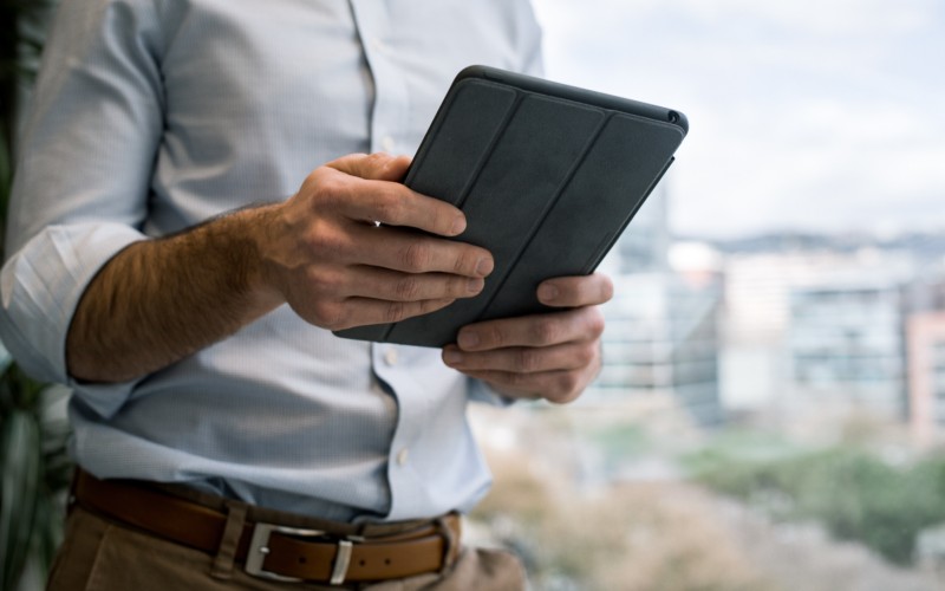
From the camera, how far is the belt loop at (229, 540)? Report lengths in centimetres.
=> 96.4
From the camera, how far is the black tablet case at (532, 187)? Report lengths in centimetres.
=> 82.7
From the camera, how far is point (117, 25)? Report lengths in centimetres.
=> 101.6
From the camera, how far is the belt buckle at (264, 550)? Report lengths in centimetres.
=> 96.5
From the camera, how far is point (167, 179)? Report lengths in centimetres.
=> 103.5
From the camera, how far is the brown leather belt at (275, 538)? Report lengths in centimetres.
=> 96.8
